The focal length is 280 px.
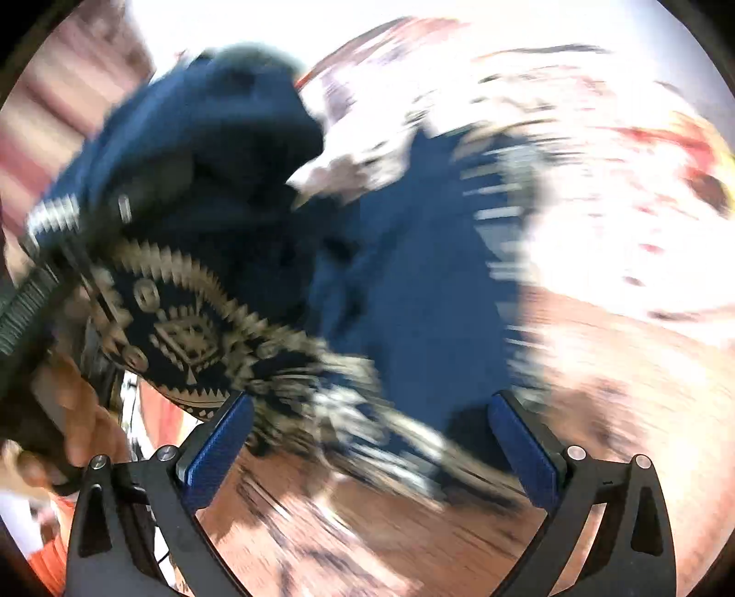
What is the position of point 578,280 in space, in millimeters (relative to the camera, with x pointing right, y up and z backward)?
(120, 17, -131)

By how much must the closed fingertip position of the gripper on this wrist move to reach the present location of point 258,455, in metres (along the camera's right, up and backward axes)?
(-0.087, -0.075, -0.056)

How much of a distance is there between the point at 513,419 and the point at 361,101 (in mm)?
477

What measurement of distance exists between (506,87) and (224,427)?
35.2 centimetres

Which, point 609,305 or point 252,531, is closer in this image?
point 609,305

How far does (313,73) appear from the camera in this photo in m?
0.454

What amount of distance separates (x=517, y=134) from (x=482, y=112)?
4.9cm

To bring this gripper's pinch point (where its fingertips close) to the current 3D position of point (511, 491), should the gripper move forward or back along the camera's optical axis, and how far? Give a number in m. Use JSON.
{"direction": "back", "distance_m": 0.020}

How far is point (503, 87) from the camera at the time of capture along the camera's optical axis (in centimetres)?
20.1

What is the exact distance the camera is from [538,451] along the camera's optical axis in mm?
66

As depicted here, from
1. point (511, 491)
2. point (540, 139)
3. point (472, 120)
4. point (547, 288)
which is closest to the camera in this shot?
point (511, 491)

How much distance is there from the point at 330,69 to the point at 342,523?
0.690 meters

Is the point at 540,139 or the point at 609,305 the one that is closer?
the point at 609,305

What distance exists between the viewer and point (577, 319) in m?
0.127

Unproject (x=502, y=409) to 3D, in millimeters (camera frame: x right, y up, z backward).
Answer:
(51, -38, -96)

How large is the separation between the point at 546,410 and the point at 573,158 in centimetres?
18.0

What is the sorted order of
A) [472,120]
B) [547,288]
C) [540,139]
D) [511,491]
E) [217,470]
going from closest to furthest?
[217,470] < [511,491] < [547,288] < [540,139] < [472,120]

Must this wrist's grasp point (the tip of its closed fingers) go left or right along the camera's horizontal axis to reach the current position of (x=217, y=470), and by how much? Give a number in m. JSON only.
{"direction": "left", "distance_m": 0.050}

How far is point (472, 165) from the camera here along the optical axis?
0.183 metres

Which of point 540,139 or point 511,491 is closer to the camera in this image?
point 511,491

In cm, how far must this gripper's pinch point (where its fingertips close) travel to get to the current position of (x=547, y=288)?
11.2

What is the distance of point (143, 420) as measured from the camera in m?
0.334

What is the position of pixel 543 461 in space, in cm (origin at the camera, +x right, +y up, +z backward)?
(5.0, -4.4, -6.2)

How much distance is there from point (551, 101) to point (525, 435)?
0.294 m

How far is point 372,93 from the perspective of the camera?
0.358 m

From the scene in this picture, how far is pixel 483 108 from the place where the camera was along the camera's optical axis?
0.200 m

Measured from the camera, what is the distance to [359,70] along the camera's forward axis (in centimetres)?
38.1
